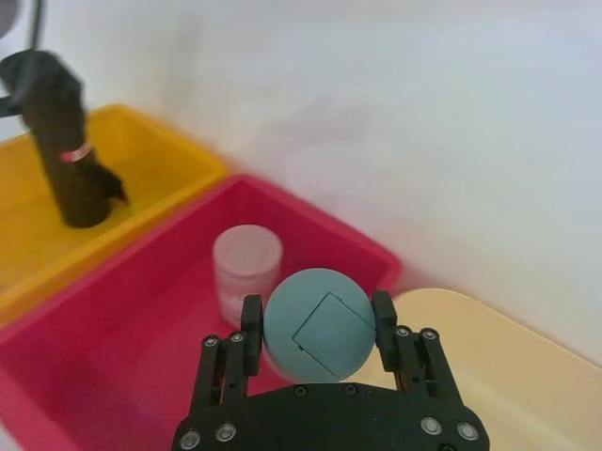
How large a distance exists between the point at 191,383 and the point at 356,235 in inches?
6.85

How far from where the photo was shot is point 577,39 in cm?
17.0

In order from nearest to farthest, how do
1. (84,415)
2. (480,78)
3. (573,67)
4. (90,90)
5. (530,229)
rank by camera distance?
(573,67) < (480,78) < (530,229) < (84,415) < (90,90)

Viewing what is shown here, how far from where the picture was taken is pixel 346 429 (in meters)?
0.10

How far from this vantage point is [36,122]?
27.8 cm

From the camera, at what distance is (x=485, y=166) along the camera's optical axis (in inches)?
8.91

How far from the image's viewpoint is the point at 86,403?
25.9 centimetres

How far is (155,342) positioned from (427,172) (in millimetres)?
245

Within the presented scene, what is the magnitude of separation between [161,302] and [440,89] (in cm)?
27.0

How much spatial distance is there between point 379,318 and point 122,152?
38.7 centimetres

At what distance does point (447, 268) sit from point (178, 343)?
0.22m

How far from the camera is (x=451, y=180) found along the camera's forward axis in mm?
245

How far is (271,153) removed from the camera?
0.34m

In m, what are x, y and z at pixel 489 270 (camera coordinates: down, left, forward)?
(0.032, -0.134, 0.263)

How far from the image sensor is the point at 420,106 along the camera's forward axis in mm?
232

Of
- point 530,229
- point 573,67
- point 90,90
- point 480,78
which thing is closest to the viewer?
point 573,67

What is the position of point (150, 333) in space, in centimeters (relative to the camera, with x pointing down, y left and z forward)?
(8.8, 12.4, 29.8)

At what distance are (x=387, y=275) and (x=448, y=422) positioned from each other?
19.6 centimetres

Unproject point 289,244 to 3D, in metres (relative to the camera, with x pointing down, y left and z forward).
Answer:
(0.018, 0.013, 0.351)

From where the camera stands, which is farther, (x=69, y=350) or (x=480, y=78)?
(x=69, y=350)

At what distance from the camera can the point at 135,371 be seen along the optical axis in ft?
0.91

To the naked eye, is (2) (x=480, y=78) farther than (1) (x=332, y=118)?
No

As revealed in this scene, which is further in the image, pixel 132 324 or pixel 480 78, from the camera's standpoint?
pixel 132 324
